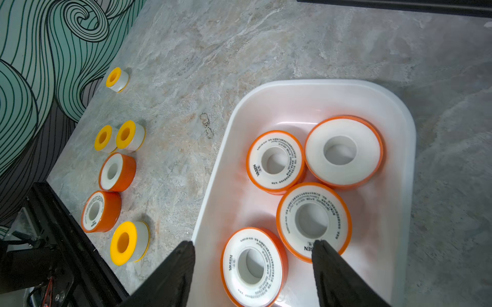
Which edge of the image, right or left, is the gripper closer to than the orange-rimmed white-faced spool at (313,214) is?
Answer:
left
Which direction, left or right from the camera's perspective, does the orange-rimmed white-faced spool travel if someone pushes it directly away from the orange-rimmed sealing tape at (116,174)?
Answer:
right
Judged from the camera's view, is the sentence 'the orange-rimmed sealing tape is not on the gripper's right' true or false?
Answer:
true
